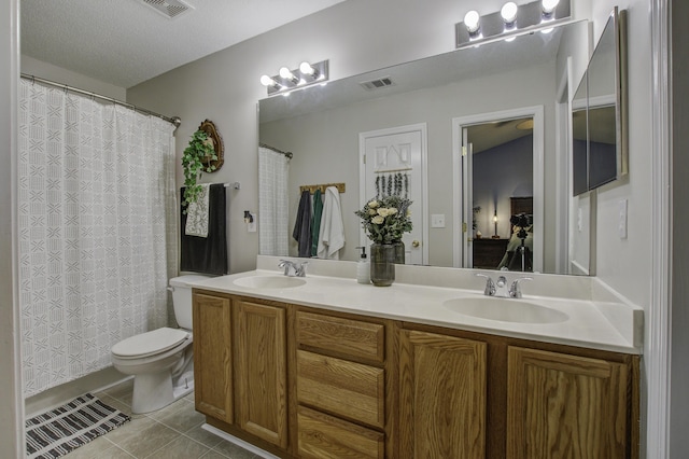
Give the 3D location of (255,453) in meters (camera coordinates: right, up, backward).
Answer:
(-0.46, -1.15, -1.71)

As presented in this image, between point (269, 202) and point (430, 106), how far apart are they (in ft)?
3.98

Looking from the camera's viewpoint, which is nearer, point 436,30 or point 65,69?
point 436,30

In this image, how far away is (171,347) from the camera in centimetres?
208

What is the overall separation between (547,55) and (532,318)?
3.84 ft

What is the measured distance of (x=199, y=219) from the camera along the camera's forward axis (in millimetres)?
2543

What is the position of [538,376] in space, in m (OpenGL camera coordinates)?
(0.60, -0.45, -1.02)

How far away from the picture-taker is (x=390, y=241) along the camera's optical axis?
1.77 metres

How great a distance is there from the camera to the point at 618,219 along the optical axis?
105cm

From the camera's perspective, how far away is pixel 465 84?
1.66m

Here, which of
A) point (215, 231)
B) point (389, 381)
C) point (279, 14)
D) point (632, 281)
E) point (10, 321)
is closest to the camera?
point (10, 321)

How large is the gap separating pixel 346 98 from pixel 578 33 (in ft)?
3.78

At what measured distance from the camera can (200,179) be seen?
2643 millimetres

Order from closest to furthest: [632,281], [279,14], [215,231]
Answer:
[632,281], [279,14], [215,231]

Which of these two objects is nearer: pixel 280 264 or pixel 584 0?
pixel 584 0

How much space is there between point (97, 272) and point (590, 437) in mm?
2740

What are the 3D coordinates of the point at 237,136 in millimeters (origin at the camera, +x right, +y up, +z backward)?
(-782, 680, -2426)

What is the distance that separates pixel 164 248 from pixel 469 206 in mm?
2337

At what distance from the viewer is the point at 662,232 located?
751 millimetres

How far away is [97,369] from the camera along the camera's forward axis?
2271 mm

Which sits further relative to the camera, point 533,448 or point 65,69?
point 65,69

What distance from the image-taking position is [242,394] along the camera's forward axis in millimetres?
1680

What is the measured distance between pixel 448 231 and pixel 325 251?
2.54 ft
